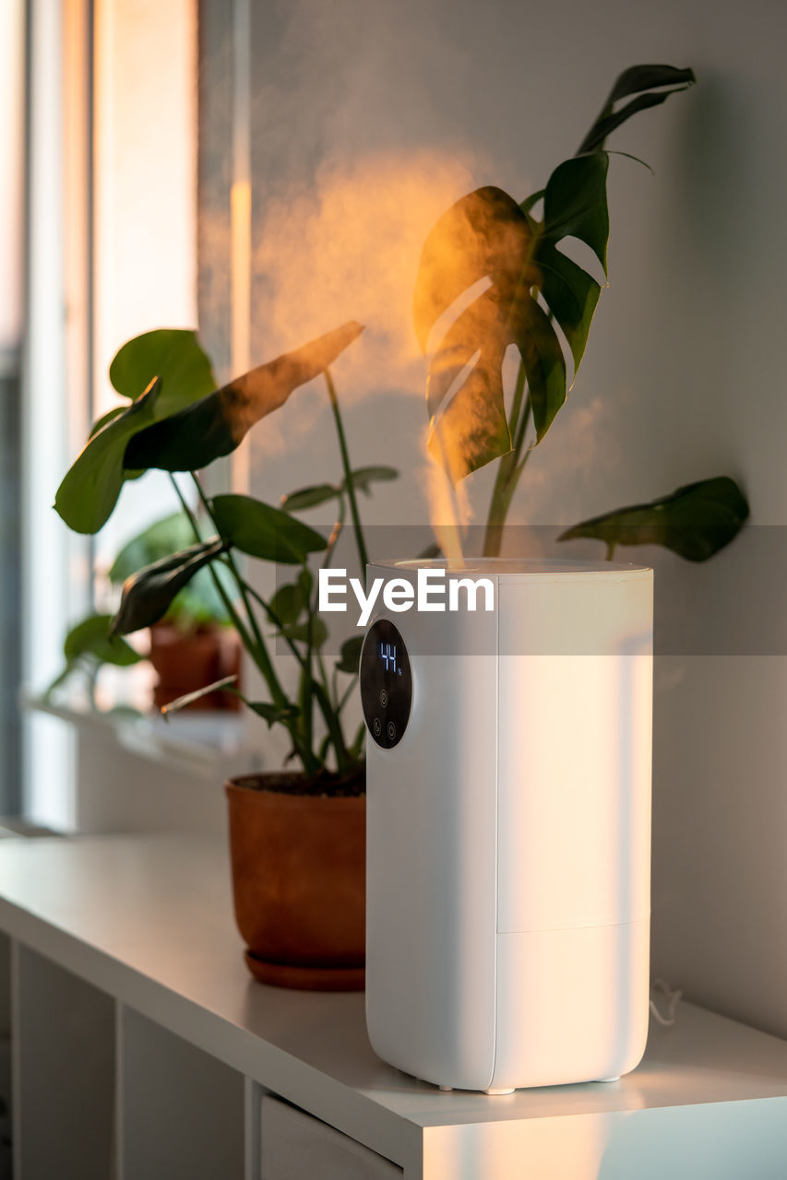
the white humidifier seen at (507, 819) camera distance (metres)	1.22
the surface at (376, 686) camera distance (metres)	1.27
the terracotta pot seen at (298, 881) camera distance (metres)	1.44
the monstera plant seen at (329, 771) camera distance (metres)	1.51
the plant stem seen at (244, 635) camera distance (metres)	1.48
the pot saucer seen at (306, 974) camera distance (metres)	1.44
the surface at (751, 493) camera range (metres)	1.37
